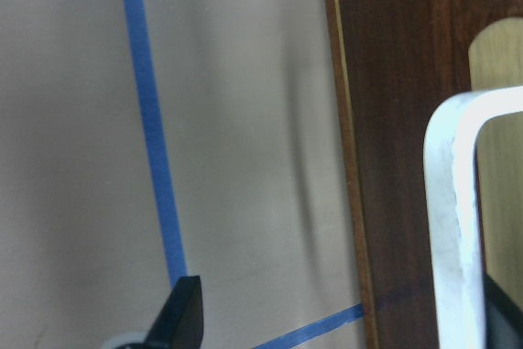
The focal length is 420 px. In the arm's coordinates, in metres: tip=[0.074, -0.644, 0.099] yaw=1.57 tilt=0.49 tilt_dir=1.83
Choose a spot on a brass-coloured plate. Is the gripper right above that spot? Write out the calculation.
Brass-coloured plate: pixel (522, 157)
Going straight down, the gripper lands at: (238, 231)
Offset right in the image ≈ 0.056 m
Offset up in the image ≈ 0.047 m
Image right, in the arm's axes = (cos(yaw), sin(yaw)) = (cos(1.57), sin(1.57)) = (0.001, 1.000)
Image up, in the arm's axes = (-sin(yaw), cos(yaw)) = (-1.000, 0.001)
Move = offset right * image right + offset up * image up = 0.056 * (0.001, 1.000) + 0.047 * (-1.000, 0.001) = (-0.047, 0.056) m
Goal = tip + move = (0.074, -0.644) + (-0.047, 0.056) = (0.027, -0.588) m
Distance to move = sqrt((-0.047)^2 + 0.056^2) = 0.073 m
Lined up (within 0.02 m)? 0.073 >= 0.02, so no
